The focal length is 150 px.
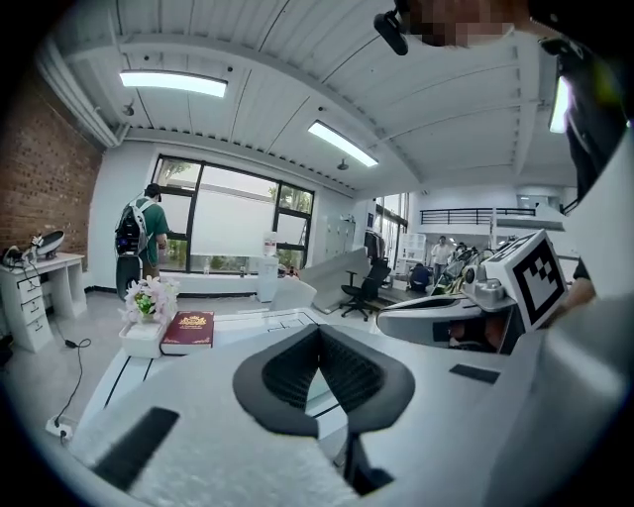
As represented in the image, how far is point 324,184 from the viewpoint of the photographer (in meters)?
3.479

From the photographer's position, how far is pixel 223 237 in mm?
2691

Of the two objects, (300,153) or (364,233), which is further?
(364,233)

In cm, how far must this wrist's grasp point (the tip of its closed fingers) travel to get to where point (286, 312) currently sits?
71.5

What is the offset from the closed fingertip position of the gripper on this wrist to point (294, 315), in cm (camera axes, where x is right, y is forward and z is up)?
(-12.3, 61.5, -28.2)

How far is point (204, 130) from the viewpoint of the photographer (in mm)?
1767

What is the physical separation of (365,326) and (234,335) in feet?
7.148

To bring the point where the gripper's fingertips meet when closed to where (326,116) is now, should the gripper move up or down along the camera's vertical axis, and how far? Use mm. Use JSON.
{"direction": "up", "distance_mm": 1837}

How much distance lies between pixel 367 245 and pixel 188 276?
13.619 ft

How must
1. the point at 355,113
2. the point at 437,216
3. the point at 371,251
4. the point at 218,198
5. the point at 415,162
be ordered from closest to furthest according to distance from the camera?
the point at 355,113 → the point at 415,162 → the point at 218,198 → the point at 371,251 → the point at 437,216

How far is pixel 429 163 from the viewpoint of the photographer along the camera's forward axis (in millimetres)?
2143

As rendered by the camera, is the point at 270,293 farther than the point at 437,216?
No

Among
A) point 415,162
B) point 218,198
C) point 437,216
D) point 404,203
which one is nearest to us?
point 415,162

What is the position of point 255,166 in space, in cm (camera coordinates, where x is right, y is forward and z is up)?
(-125.1, 265.7, 168.5)

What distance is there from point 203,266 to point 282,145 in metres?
2.760

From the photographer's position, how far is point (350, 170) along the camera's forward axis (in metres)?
3.020

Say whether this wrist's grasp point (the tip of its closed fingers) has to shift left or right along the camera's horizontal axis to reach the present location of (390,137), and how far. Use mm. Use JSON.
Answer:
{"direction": "right", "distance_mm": 1017}

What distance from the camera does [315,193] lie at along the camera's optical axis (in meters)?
3.638

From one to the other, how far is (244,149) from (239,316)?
119.83 inches

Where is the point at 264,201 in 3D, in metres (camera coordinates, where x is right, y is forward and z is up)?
(-1.173, 3.108, 1.078)

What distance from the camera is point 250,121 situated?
67.55 inches

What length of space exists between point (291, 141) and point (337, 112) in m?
1.019

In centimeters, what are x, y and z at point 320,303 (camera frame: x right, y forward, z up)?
(6.1, 268.3, -99.6)

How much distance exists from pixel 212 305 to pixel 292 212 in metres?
2.572

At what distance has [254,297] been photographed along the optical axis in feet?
8.920

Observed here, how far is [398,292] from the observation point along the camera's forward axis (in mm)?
3169
